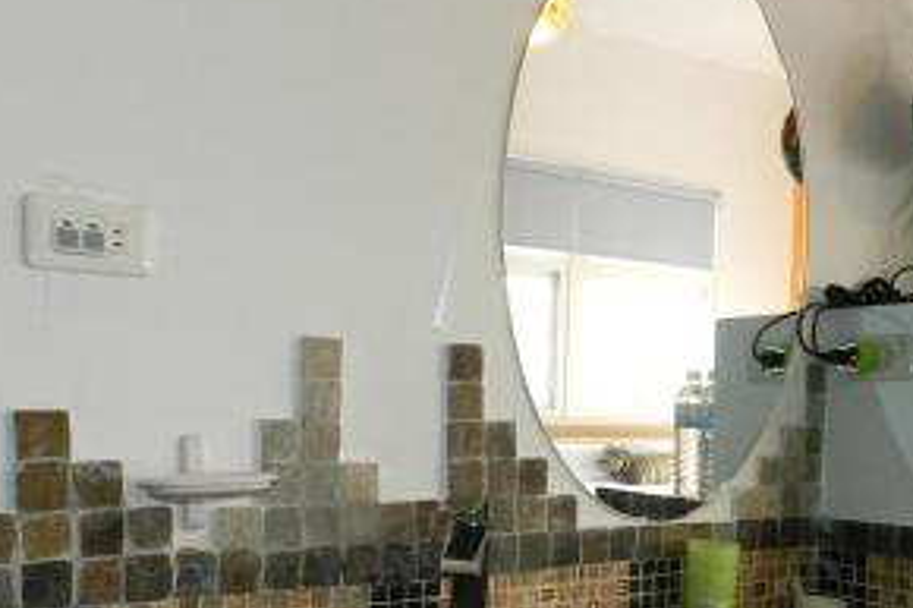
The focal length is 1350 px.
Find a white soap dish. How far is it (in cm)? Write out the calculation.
Position in the image: (206, 486)
Edges: (140, 486), (275, 483)
Apparent size = √((275 − 140)² + (486 − 483)²) = 135 px
True size ≈ 12.7 cm
Distance from the camera = focal length × true size / apparent size = 1350 × 12.7 / 135 = 127.0 cm
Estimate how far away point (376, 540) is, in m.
1.435
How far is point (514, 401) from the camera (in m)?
1.525
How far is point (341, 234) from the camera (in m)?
1.396
